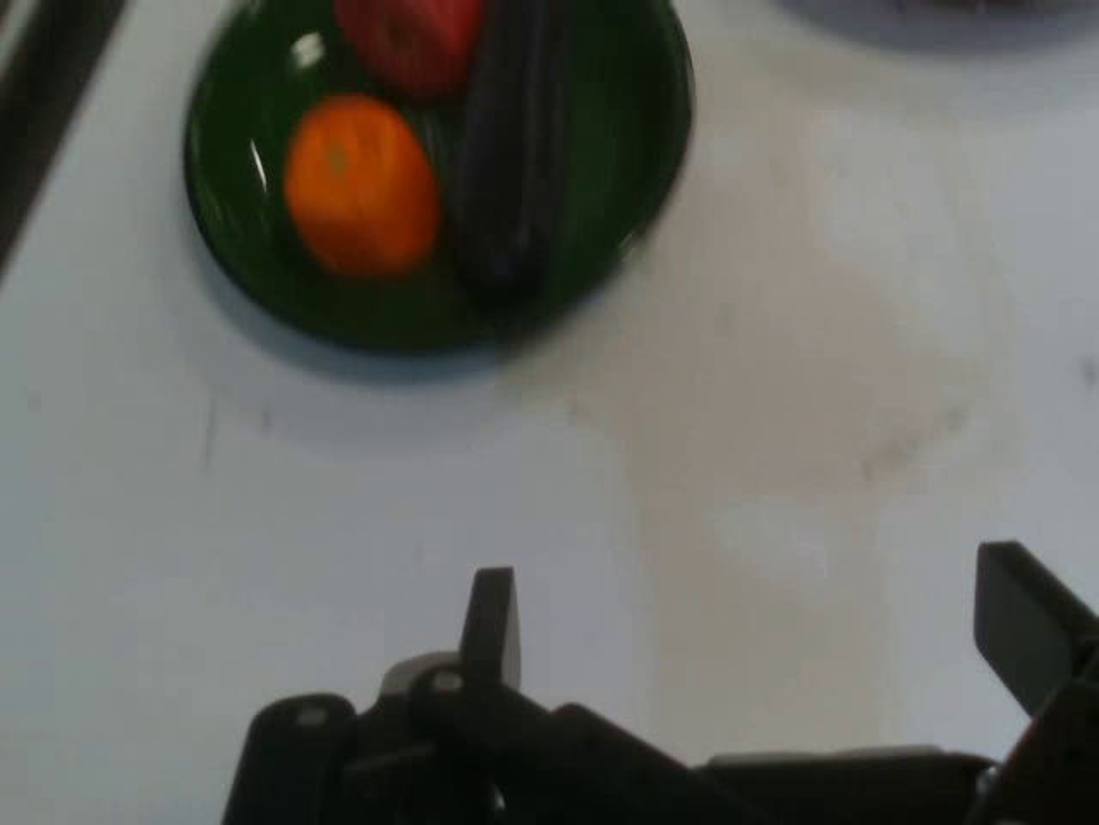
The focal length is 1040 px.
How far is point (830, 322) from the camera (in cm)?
42.5
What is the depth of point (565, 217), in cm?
45.2
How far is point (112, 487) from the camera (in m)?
0.44
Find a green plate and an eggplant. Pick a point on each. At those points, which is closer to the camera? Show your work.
Green plate: pixel (280, 55), depth ≈ 48.8 cm
Eggplant: pixel (505, 205), depth ≈ 42.0 cm
Depths: 42.0 < 48.8
Closer to the camera: eggplant
